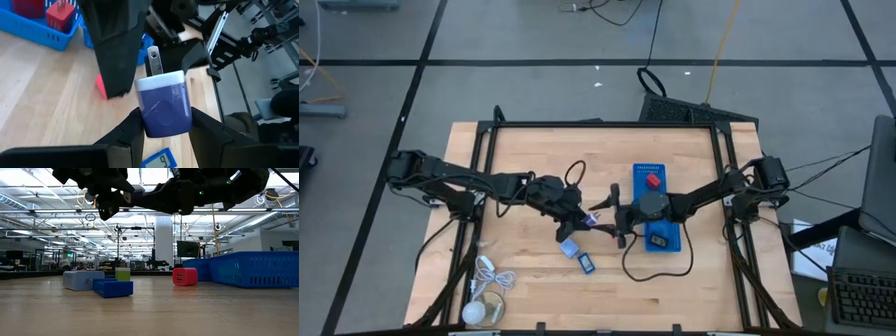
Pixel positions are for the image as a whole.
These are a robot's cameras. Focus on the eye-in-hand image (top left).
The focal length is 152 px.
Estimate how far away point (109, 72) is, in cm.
8.0
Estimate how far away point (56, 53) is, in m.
0.269
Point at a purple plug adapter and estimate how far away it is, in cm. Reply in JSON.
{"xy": [164, 105], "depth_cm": 8.5}
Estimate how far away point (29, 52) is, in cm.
24.8
